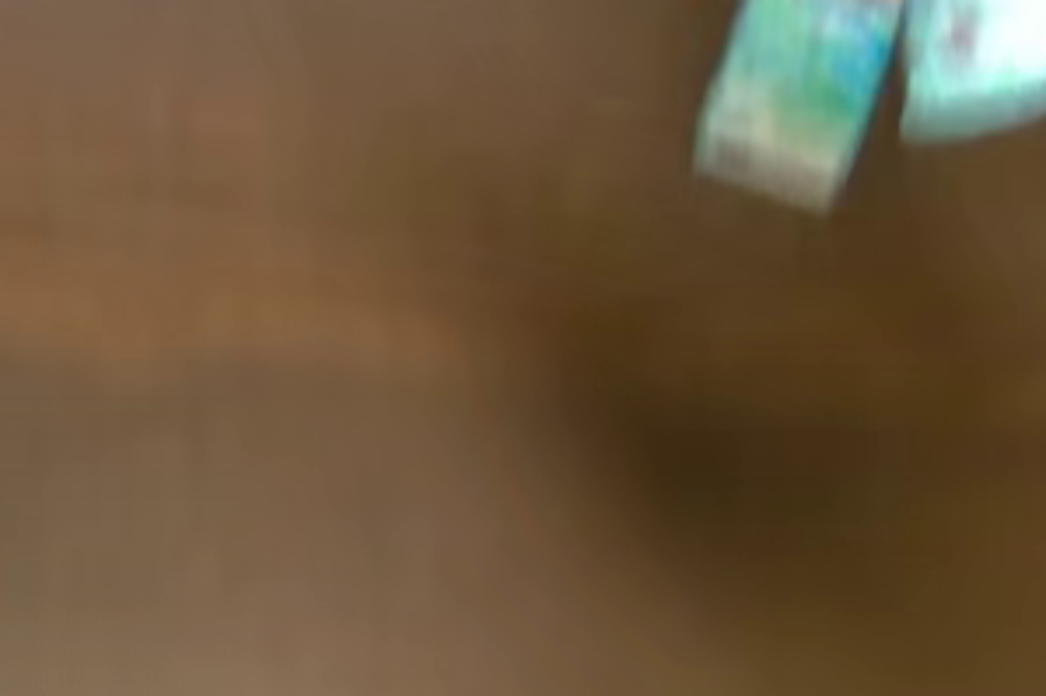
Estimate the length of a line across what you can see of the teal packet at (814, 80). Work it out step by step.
Real size ≈ 5.1 cm
Edges: (730, 53), (872, 100)
Apparent size = √((872 - 730)² + (100 - 53)²) = 150 px
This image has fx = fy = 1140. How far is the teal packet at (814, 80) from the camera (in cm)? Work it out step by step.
Depth = focal length × real size / apparent size = 1140 × 5.1 / 150 = 38.8 cm
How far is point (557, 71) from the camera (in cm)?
42.1
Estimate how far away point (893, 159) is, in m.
0.414
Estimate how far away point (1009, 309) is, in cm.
39.8
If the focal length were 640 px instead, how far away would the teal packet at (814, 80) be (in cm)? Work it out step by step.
Depth = focal length × real size / apparent size = 640 × 5.1 / 150 = 21.8 cm
